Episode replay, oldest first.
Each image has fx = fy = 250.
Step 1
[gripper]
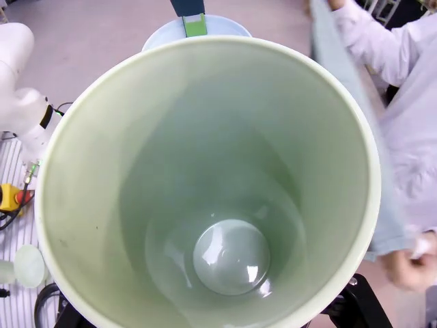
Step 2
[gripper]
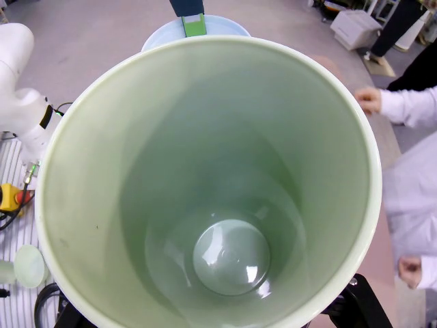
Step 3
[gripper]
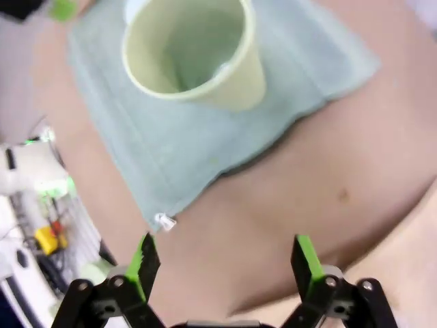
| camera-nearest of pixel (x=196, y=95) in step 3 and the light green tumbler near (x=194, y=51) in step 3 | Pixel (x=196, y=95) in step 3. |
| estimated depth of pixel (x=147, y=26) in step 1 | 1.90 m. |
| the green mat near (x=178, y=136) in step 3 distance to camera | 0.31 m. |
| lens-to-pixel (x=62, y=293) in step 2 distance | 0.46 m. |
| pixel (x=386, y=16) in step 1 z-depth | 2.21 m. |
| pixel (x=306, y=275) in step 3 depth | 0.10 m. |
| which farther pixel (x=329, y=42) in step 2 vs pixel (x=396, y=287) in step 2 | Pixel (x=329, y=42) in step 2. |
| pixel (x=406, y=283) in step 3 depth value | 0.23 m. |
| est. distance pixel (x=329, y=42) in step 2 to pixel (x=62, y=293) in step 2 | 2.54 m. |
